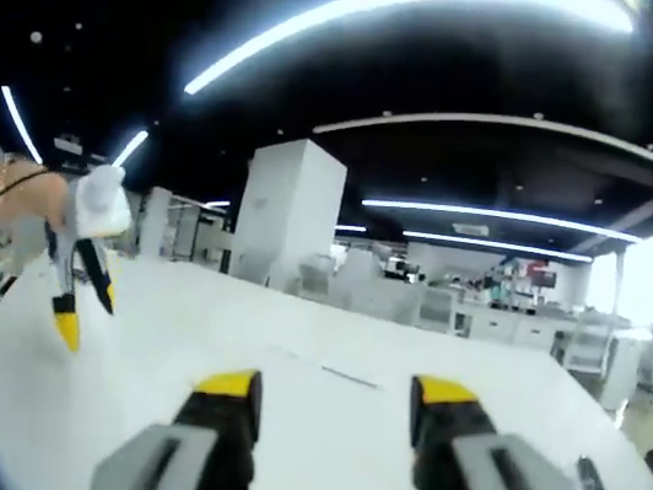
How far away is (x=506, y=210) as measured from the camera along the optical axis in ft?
12.645

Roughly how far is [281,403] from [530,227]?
18.128 feet

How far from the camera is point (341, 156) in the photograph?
3.939 metres

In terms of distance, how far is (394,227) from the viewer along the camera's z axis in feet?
17.388

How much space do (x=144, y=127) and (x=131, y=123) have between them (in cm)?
28.5

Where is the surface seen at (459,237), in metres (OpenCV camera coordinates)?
(2.718, -0.174, 4.787)

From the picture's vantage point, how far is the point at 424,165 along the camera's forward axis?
3.502 meters

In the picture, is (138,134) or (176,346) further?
(138,134)

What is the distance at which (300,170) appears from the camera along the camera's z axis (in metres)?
3.337

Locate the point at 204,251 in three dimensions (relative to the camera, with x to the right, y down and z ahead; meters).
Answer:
(-2.744, 0.115, 5.344)

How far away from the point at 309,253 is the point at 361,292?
244.4cm

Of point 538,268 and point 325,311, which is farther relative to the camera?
point 538,268

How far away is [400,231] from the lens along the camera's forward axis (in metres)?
5.272

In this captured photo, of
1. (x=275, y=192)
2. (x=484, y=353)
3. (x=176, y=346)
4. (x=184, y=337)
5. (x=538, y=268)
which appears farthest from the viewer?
(x=538, y=268)

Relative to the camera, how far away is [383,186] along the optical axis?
15.080 ft

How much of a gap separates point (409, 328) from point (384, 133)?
278.6 cm

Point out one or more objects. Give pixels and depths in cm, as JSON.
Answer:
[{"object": "thin bar", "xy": [350, 375], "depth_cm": 40.8}]

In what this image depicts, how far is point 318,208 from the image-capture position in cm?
373.3
